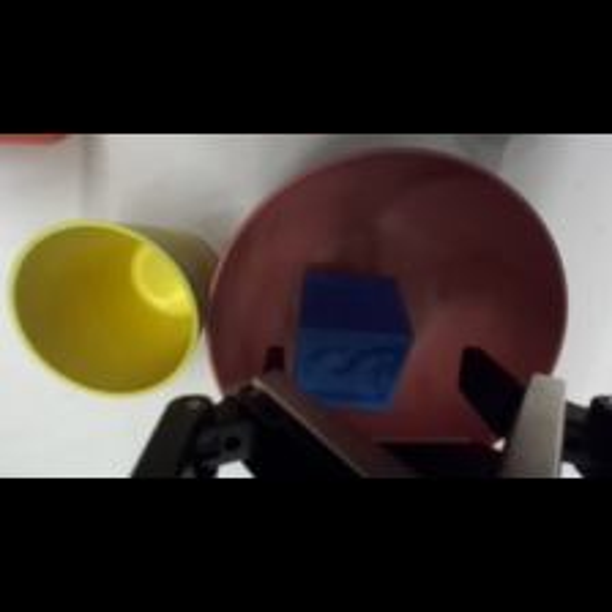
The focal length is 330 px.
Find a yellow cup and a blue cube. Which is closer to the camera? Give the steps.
Yellow cup: at (118, 310), depth ~ 19.4 cm
Blue cube: at (356, 340), depth ~ 15.1 cm
Comparison: 15.1 < 19.4
Closer: blue cube
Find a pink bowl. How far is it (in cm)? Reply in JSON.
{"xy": [474, 263], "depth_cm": 19.0}
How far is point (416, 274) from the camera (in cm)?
20.9
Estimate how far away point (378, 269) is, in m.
0.209
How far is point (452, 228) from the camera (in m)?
0.184
